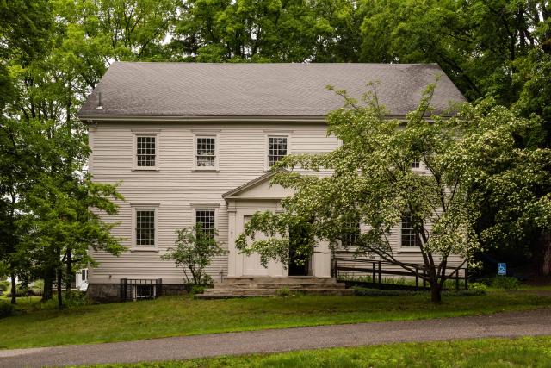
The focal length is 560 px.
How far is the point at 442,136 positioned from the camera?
1625cm

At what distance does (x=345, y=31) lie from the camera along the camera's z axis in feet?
129

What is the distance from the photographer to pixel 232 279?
21.8 meters

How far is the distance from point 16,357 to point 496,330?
1051 cm

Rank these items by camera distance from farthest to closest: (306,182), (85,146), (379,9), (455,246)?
(379,9) > (85,146) > (306,182) > (455,246)

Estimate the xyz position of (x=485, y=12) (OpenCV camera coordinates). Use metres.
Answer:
(9.59, -7.80, 25.62)

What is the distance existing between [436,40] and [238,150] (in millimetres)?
12469

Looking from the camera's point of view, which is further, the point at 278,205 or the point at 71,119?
the point at 71,119

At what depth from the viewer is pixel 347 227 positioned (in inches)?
653

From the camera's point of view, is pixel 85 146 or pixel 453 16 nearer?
pixel 85 146

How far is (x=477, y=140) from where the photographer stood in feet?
48.2

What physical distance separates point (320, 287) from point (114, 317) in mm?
7610

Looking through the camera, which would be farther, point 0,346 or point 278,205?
point 278,205

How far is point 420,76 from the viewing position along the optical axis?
27.5m

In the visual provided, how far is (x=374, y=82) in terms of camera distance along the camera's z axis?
25641 mm

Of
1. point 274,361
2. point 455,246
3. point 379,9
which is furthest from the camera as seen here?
point 379,9

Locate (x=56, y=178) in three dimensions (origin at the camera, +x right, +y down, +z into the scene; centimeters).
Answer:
(-748, -18, 1920)

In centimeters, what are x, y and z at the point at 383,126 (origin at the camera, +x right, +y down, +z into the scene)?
(315, -168, 1641)

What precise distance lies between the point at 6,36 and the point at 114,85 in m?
7.87

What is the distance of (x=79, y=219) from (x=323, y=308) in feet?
28.4

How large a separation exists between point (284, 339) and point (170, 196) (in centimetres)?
1331

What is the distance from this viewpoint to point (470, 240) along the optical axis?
14.2 m

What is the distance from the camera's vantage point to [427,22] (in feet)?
92.6
